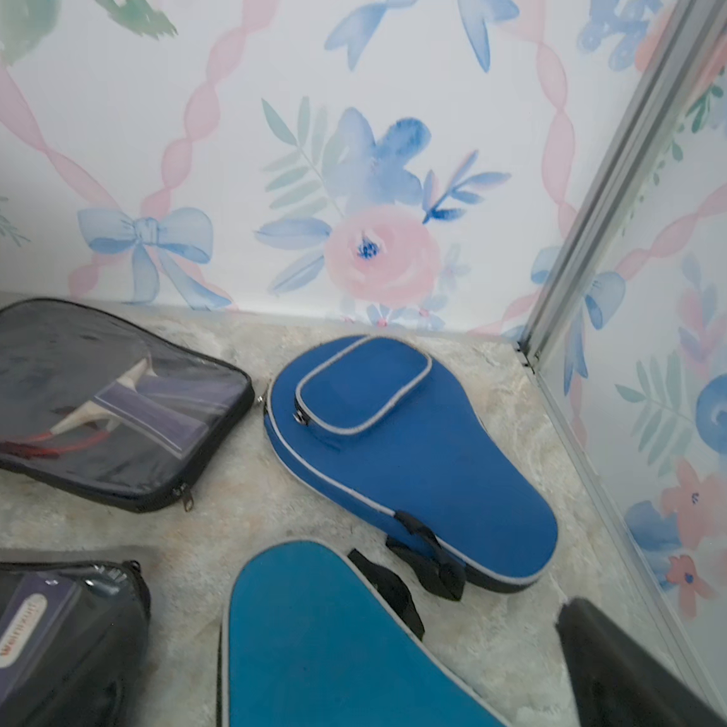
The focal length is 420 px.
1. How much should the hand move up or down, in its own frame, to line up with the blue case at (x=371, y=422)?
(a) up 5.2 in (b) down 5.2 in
(b) down 5.2 in
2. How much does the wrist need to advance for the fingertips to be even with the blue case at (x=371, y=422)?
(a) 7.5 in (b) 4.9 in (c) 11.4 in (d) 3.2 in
(c) 11.4 in
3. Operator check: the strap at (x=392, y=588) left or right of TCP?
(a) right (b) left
(a) right
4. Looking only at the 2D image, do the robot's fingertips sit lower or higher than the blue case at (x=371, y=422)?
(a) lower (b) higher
(a) lower
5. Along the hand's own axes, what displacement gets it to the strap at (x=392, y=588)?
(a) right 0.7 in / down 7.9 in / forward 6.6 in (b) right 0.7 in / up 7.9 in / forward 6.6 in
(a) right 0.7 in / down 7.9 in / forward 6.6 in
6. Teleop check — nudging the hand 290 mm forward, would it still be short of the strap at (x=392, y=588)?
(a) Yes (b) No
(b) No
